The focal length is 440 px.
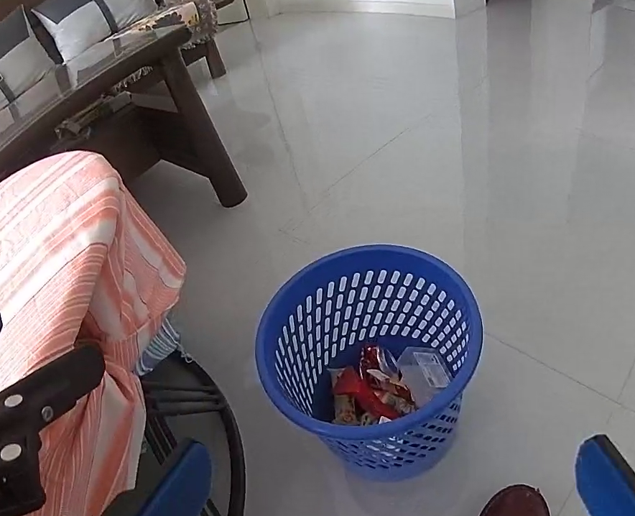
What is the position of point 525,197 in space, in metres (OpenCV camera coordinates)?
(0.468, -0.152, 0.930)

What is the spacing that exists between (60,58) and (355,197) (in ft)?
6.18

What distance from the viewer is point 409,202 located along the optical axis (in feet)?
3.29

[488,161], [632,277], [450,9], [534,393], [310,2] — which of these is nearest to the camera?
[534,393]

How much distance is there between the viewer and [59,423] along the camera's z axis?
0.965 ft

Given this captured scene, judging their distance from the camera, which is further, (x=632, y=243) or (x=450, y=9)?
(x=450, y=9)

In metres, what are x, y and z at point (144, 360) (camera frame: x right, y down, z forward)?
(-0.235, 0.127, 0.547)

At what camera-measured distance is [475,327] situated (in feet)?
1.46

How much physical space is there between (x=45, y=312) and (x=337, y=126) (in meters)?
1.17

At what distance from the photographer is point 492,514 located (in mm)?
461

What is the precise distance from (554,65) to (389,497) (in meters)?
1.67

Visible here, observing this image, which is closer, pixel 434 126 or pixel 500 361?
pixel 500 361

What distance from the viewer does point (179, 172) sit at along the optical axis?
138.7 centimetres

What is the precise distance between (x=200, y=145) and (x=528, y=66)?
4.141 feet

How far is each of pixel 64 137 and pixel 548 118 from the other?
4.782 ft

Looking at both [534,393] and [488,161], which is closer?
[534,393]

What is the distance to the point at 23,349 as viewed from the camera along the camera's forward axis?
0.921ft

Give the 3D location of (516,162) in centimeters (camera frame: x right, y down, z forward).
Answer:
(49.5, -26.0, 103.6)

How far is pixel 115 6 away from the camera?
1845 millimetres

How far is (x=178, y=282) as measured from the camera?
0.64 metres

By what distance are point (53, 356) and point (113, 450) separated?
135 mm

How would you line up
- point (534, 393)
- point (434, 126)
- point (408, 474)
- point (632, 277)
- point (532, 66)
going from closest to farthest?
point (408, 474) < point (534, 393) < point (632, 277) < point (434, 126) < point (532, 66)

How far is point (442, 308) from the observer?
54.1cm
